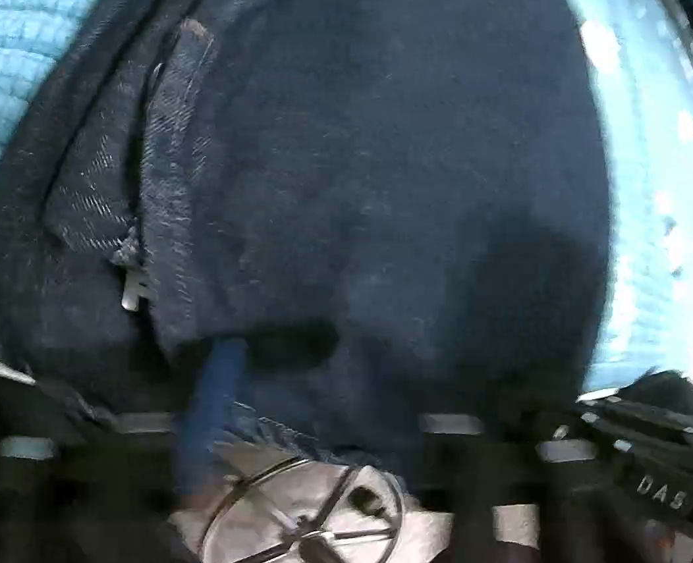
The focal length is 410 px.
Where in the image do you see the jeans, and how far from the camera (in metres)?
(363, 117), 0.129 metres

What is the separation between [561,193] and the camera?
166mm

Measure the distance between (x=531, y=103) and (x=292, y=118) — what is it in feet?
0.372

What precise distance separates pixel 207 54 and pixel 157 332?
8.6cm

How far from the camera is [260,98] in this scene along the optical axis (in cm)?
11.7

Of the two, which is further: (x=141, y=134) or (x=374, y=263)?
(x=374, y=263)

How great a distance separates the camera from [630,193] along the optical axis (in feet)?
1.032

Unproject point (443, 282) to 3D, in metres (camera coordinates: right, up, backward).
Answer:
(0.036, -0.001, -0.146)

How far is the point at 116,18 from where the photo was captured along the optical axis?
94 mm

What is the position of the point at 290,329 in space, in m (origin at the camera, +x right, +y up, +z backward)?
(-0.017, -0.015, -0.123)

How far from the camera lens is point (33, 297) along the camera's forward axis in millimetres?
90

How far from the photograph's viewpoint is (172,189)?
4.02 inches

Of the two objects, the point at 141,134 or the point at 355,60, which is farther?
the point at 355,60

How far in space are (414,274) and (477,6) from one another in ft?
0.408

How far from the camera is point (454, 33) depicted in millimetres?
139

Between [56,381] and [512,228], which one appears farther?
[512,228]

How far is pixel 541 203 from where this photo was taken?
16.2 cm

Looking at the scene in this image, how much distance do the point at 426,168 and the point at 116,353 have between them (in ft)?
0.394
